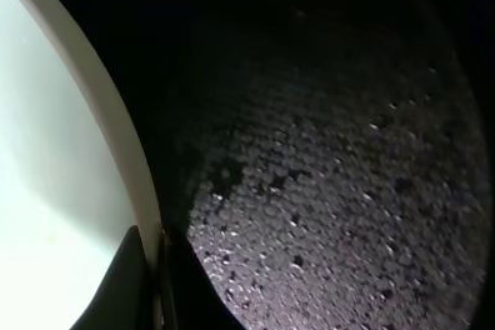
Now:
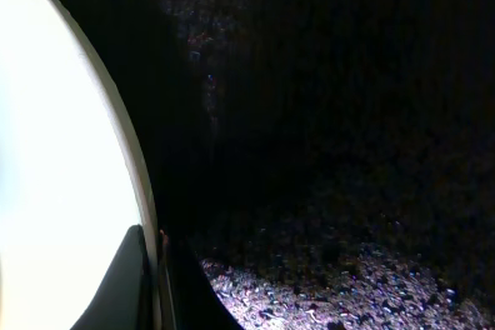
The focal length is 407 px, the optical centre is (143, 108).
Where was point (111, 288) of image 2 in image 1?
on the gripper
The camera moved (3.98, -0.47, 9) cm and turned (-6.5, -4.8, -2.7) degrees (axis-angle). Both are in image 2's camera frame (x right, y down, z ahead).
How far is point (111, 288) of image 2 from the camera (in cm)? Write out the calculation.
Match in image 1: it moves with the camera, so can't triangulate
Estimated depth ≈ 6.5 cm
